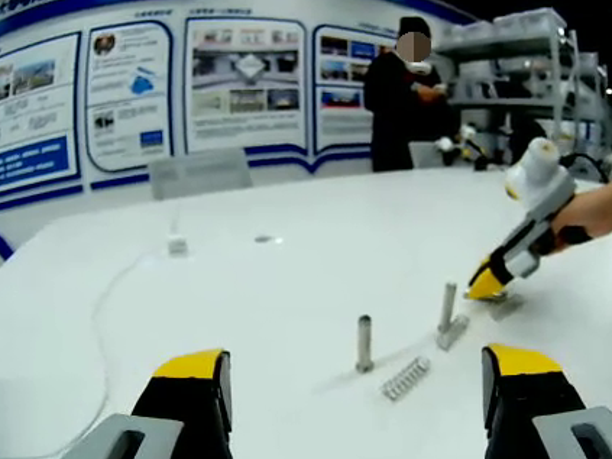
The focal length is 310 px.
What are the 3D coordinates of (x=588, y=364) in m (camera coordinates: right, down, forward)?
(0.269, 0.145, 0.184)

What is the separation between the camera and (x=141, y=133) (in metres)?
1.896

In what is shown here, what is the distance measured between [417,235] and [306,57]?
2139mm

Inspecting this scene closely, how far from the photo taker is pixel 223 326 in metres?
0.340

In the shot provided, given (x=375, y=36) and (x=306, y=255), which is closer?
(x=306, y=255)

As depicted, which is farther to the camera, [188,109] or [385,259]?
[188,109]

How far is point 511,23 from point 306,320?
2.817 metres

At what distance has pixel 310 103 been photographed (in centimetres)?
232.6

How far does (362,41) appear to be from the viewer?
7.593ft

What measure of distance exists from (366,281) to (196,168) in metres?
0.937

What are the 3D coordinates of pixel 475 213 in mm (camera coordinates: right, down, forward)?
(426, -36, 690)

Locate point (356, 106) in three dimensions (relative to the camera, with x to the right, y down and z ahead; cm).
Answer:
(42.2, -107.1, 249.1)

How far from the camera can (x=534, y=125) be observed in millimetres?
1655

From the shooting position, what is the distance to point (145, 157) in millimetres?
1962

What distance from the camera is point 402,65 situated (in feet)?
4.825

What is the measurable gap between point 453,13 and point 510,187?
3.606 metres

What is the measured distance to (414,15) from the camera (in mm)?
2409

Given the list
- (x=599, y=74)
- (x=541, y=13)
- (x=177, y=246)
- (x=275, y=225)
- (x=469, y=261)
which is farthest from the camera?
(x=599, y=74)

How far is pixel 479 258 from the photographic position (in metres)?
0.451

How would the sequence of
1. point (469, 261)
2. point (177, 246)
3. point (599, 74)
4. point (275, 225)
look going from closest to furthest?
point (469, 261) → point (177, 246) → point (275, 225) → point (599, 74)

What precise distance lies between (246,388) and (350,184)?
0.969m

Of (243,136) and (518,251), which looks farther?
(243,136)

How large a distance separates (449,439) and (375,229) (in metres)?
0.489
